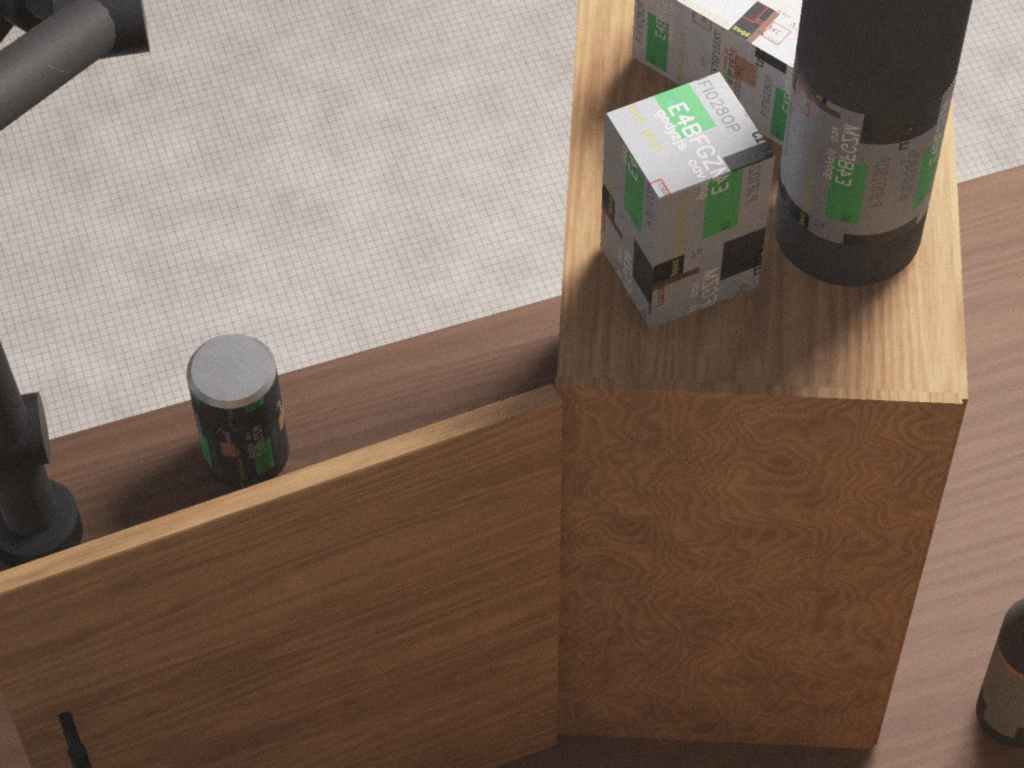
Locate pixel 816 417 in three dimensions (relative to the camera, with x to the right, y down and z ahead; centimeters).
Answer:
(17.4, 1.9, 143.5)

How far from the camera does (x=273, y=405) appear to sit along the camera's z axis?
184.8 centimetres

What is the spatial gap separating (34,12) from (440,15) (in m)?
1.509

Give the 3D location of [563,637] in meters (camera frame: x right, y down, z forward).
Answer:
(0.034, 0.170, 1.678)

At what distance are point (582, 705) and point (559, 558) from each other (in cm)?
22.6

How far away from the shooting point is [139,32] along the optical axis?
5.350 ft

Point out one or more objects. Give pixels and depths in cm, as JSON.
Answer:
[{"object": "box", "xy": [684, 199], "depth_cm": 135.3}]

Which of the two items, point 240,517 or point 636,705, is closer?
point 240,517

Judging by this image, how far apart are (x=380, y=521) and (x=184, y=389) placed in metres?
1.439

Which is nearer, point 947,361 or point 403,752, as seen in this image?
point 947,361

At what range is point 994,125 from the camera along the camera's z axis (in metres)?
3.056

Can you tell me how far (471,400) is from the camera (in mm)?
1961

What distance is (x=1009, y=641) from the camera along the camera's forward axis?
1697mm

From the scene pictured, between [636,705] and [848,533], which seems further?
[636,705]

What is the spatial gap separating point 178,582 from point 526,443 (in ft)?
0.699

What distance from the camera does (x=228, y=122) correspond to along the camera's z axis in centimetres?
306.8

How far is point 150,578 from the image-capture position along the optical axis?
1399 mm

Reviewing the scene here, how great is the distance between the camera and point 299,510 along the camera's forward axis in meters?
1.403
